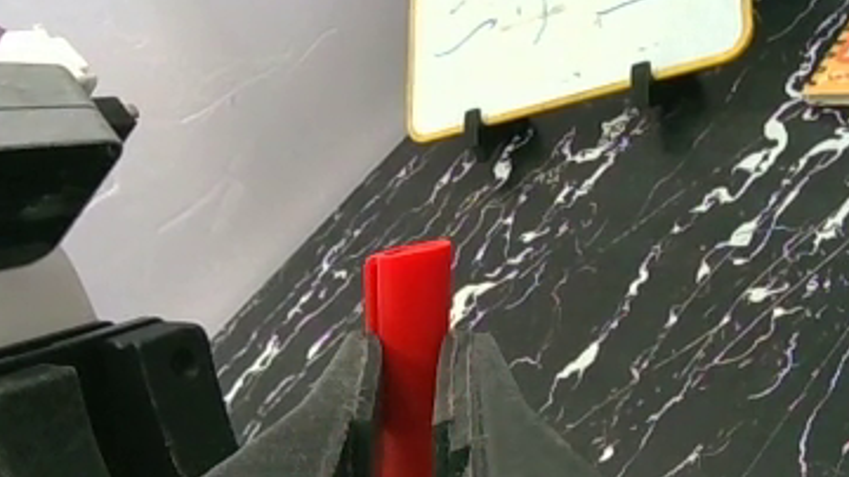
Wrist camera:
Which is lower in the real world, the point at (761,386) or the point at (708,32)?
The point at (761,386).
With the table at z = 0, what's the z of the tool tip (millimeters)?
237mm.
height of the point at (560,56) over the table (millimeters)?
46mm.
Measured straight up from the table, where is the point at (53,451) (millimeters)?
247mm.
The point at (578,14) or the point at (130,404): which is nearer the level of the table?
The point at (578,14).
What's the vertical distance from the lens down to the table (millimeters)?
317mm.
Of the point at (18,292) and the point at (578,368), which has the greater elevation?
The point at (18,292).
